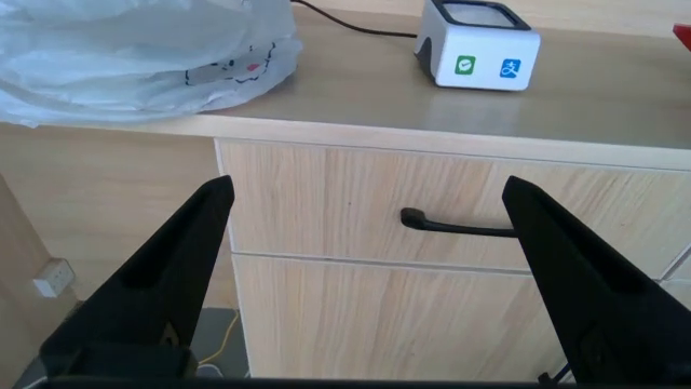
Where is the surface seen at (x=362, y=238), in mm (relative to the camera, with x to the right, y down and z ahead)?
(15, 34, 335)

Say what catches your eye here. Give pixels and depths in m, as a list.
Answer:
- black handle (454, 225): 0.310 m
- drawer (356, 205): 0.310 m

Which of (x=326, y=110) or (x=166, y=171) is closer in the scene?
(x=326, y=110)

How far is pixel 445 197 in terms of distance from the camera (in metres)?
0.304

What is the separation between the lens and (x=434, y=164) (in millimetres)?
283

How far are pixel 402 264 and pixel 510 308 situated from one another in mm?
145

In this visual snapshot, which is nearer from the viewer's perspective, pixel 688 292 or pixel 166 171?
pixel 688 292

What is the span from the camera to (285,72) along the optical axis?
29.5cm

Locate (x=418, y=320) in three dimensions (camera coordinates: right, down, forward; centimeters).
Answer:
(8.4, 13.7, 40.7)

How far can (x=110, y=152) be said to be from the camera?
2.630 feet

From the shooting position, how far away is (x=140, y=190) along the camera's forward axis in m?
0.869

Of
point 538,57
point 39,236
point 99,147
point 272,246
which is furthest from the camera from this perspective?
point 39,236

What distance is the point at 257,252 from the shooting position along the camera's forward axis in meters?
0.350

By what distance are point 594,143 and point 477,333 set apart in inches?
10.00

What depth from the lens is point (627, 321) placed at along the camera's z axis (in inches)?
2.83

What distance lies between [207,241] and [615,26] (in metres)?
0.870

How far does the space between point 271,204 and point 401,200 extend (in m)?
0.114

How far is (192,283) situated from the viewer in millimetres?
94
